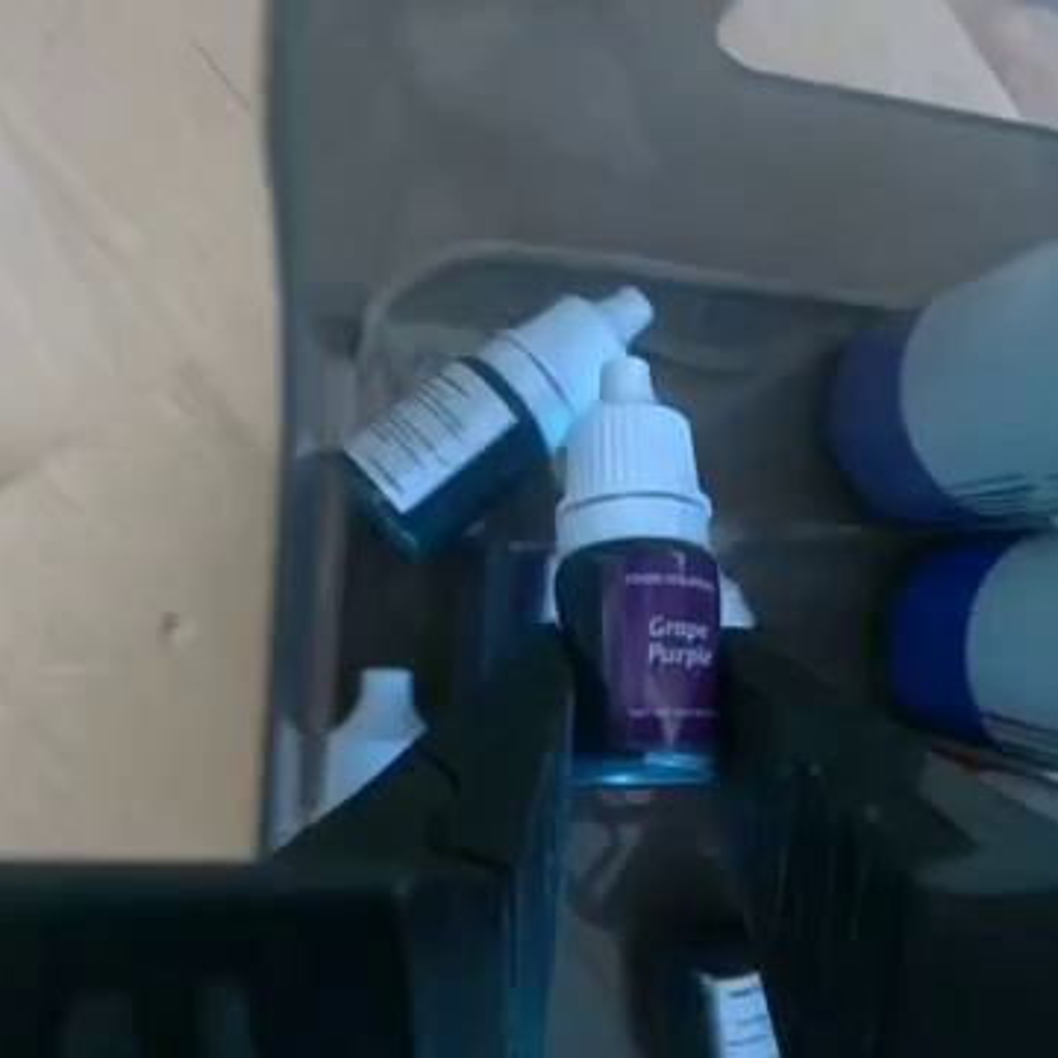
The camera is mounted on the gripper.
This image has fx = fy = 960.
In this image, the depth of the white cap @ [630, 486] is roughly 4 inches.
